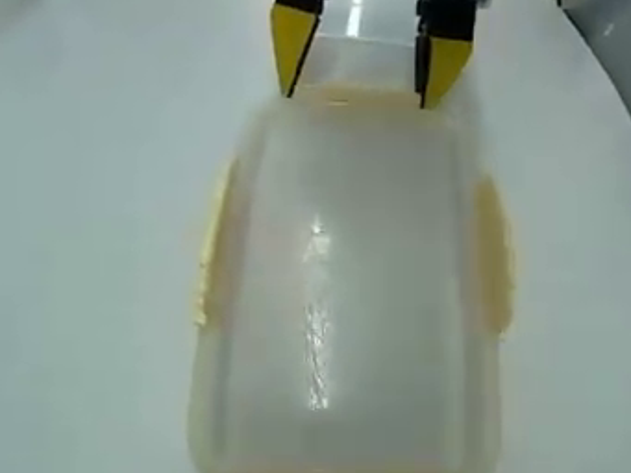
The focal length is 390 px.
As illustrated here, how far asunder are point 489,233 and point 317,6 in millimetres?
129

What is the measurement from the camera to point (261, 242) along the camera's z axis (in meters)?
0.160

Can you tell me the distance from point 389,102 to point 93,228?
0.164m

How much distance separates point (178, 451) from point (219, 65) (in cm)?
21.4

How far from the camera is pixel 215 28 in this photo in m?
0.252

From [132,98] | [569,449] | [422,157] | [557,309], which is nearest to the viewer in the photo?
[569,449]

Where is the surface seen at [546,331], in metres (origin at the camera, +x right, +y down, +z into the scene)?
(0.098, 0.037, 0.141)

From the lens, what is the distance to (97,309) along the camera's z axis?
151 millimetres

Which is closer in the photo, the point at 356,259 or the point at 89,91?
the point at 356,259

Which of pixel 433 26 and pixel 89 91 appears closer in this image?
pixel 433 26

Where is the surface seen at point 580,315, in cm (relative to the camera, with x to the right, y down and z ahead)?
(11.9, 3.0, 14.5)

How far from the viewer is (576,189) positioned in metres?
0.180

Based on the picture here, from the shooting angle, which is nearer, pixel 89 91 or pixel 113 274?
pixel 113 274

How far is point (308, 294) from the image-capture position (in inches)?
5.88

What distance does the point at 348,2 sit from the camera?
0.267m

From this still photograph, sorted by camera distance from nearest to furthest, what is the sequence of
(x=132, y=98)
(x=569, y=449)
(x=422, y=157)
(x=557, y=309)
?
(x=569, y=449)
(x=557, y=309)
(x=422, y=157)
(x=132, y=98)

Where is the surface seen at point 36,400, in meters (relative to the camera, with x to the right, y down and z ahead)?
(-0.128, 0.063, 0.131)

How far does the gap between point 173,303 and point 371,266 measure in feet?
0.268

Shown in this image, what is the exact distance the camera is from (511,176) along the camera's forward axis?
18.1 centimetres

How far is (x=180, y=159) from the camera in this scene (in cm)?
18.8

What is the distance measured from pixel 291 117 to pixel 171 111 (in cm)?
7.0

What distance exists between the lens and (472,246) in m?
0.160

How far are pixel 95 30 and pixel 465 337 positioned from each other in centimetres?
37.8
